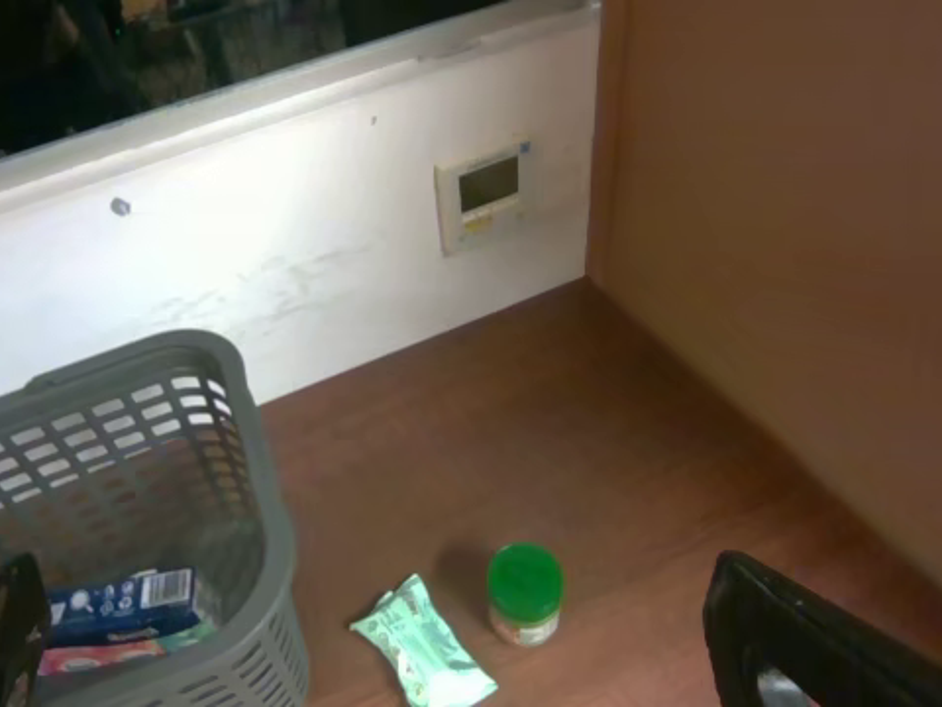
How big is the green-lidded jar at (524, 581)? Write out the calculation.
True size ≈ 9.1 cm
Endpoints: (524, 544), (524, 645)
Size in pixels = 645 − 544 = 101 px
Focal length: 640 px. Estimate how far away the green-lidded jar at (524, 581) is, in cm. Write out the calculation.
Depth = focal length × true size ÷ size in pixels = 640 × 9.1 ÷ 101 = 57.7 cm
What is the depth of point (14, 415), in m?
0.541
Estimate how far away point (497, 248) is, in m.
0.853
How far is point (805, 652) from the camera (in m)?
0.071
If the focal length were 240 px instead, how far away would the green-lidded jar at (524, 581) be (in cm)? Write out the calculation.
Depth = focal length × true size ÷ size in pixels = 240 × 9.1 ÷ 101 = 21.6 cm
